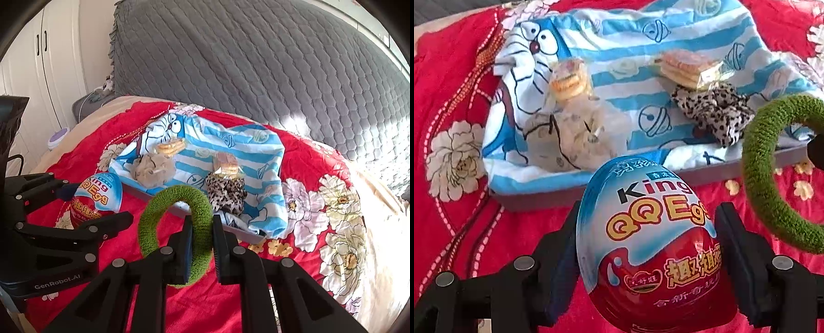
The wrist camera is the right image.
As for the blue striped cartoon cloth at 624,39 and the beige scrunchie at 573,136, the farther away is the blue striped cartoon cloth.
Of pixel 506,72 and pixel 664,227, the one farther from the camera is pixel 506,72.
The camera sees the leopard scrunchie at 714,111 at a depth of 0.248 meters.
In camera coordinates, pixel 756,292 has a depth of 0.067 meters.
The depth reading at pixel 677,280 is 0.083 meters.
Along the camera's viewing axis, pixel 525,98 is 0.280 meters out.
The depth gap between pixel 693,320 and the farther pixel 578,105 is 0.148 meters.
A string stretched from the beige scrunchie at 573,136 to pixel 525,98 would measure 0.100 meters.
